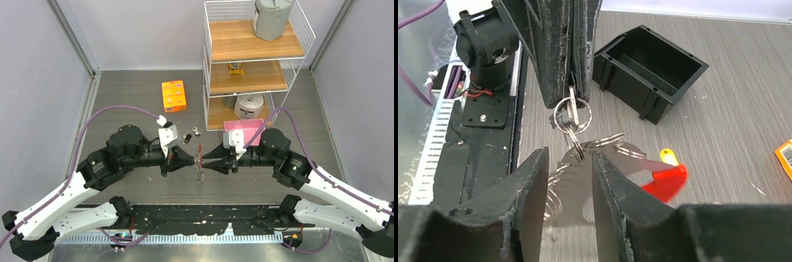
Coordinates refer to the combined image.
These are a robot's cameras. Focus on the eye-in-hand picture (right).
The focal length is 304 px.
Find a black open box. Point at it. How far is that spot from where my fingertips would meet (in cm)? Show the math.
Where the fingertips would meet: at (569, 158), depth ≈ 14.9 cm
Black open box: at (651, 71), depth ≈ 58.4 cm
Ahead = object depth - fingertip depth = 58.4 - 14.9 = 43.5 cm
Right of the fingertips ≈ 15.0 cm
Down from the fingertips ≈ -11.3 cm
Distance = √(ahead² + right² + down²) = √(43.5² + 15.0² + (-11.3)²) = 47.4 cm
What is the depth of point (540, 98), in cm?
52.7
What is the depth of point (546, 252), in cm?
38.3
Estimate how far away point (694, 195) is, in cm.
44.9
